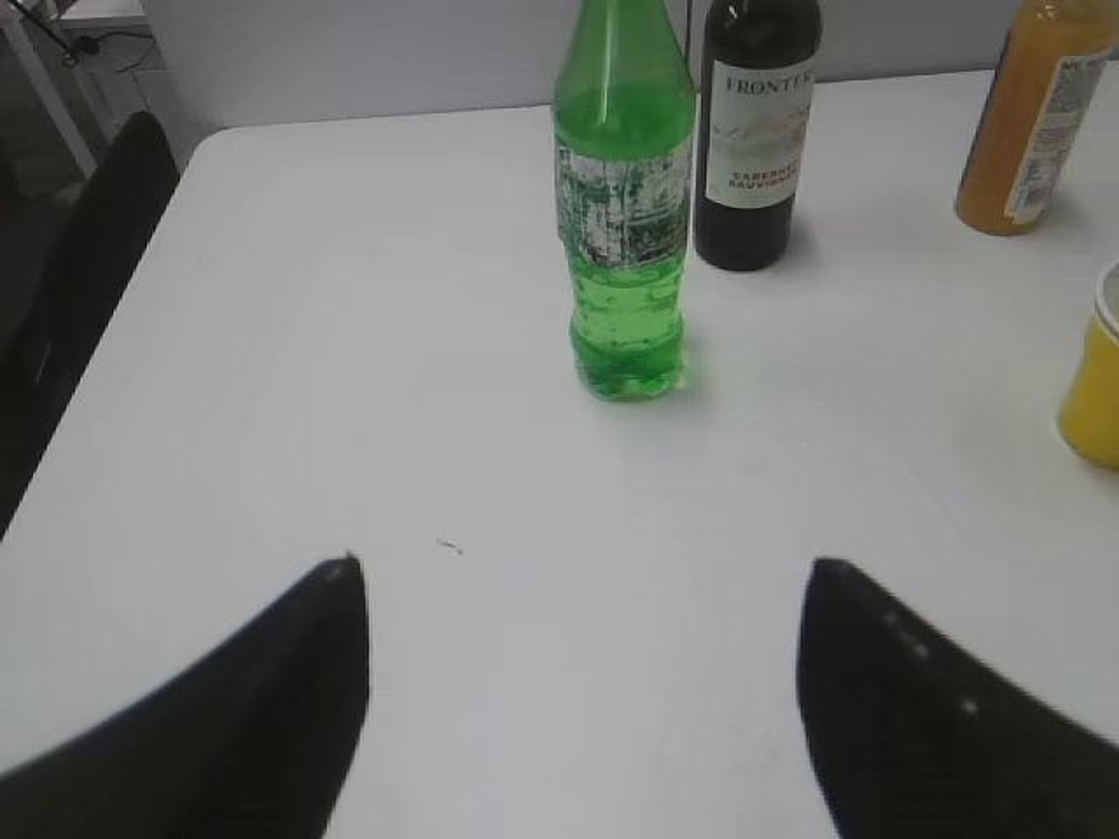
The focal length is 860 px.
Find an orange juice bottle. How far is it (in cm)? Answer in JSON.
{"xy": [1062, 39], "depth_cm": 44.5}
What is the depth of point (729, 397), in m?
0.47
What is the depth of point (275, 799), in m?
0.09
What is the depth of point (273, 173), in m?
0.64
